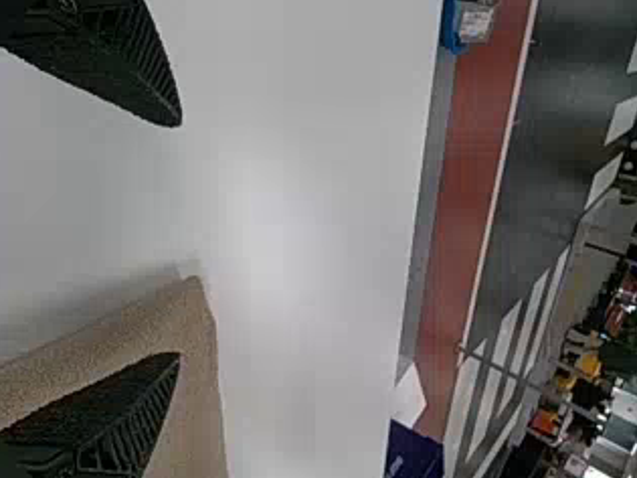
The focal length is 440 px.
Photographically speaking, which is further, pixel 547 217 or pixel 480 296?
pixel 547 217

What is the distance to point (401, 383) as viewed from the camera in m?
2.33

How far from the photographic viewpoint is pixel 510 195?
11.169 ft

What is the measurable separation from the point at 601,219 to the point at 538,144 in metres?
4.33

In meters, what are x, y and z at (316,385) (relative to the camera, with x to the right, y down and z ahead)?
(-0.001, 0.184, 0.551)

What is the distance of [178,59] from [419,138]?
31.9 cm

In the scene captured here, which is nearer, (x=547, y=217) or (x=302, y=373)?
(x=302, y=373)

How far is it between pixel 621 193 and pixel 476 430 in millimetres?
5010

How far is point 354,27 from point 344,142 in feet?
0.34

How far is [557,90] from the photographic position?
3.44 meters

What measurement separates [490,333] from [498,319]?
16.7 cm

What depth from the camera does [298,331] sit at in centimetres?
48.4

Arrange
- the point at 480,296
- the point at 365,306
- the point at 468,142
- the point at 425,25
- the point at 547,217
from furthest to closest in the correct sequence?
the point at 547,217 > the point at 480,296 > the point at 468,142 > the point at 365,306 > the point at 425,25

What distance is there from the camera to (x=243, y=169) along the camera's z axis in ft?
1.17

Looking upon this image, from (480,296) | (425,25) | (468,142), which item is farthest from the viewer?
(480,296)

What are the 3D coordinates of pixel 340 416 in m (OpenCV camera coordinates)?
(0.033, 0.251, 0.619)

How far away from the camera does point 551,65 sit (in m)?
3.17

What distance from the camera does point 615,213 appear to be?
735.4 centimetres

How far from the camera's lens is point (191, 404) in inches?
15.88

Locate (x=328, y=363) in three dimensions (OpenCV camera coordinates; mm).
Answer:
(14, 157, 553)

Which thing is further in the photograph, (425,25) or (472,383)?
(472,383)

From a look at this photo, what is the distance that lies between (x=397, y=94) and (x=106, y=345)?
35.8 cm

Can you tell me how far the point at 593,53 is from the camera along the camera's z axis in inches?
151.70
